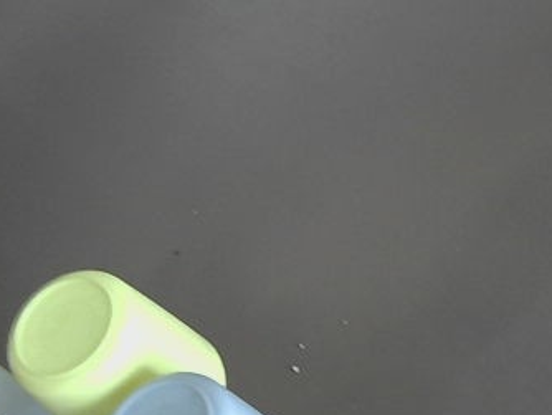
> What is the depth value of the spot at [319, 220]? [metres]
The spot at [319, 220] sits about 0.502 metres away.
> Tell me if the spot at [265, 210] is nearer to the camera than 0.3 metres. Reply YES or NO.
NO
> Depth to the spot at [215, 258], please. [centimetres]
Looks like 50.2 centimetres.
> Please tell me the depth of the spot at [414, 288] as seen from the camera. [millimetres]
I'd estimate 461 millimetres.
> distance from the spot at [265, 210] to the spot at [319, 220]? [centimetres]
3.9 centimetres or so.
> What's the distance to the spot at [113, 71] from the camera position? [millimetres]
Roughly 621 millimetres from the viewpoint.
